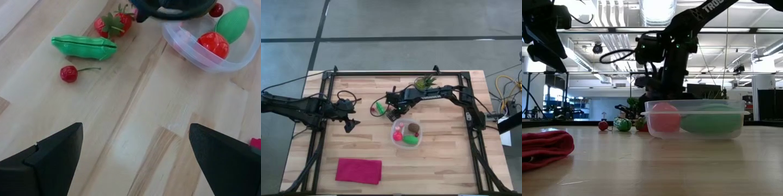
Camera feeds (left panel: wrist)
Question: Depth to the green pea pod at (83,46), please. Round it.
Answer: Roughly 10 in.

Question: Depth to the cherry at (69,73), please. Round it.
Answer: Roughly 10 in.

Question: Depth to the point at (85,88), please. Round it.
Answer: Roughly 10 in.

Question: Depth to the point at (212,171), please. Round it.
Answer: Roughly 3 in.

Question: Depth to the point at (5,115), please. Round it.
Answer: Roughly 9 in.

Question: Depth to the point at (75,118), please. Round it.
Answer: Roughly 9 in.

